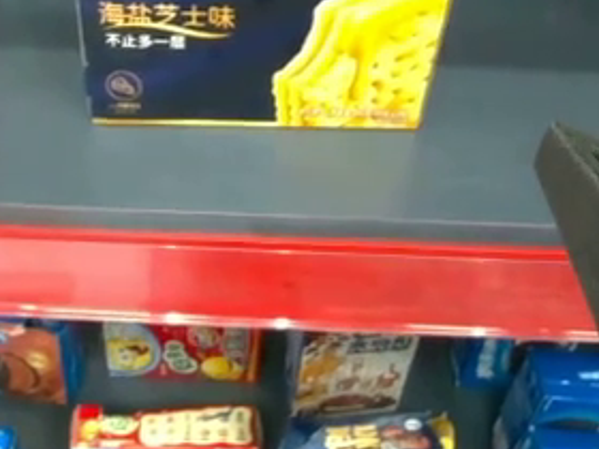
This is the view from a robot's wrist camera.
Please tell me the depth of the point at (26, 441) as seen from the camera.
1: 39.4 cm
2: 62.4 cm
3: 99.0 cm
2

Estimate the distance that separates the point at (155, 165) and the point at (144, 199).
2.2 cm

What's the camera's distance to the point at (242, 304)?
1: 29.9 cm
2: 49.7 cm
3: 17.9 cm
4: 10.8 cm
1

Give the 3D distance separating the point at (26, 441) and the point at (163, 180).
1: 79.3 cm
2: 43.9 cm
2

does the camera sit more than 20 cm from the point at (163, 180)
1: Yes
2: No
1

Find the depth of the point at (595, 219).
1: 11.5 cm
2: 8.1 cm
1

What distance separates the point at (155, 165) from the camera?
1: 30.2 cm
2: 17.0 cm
1

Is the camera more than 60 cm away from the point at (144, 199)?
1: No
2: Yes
1

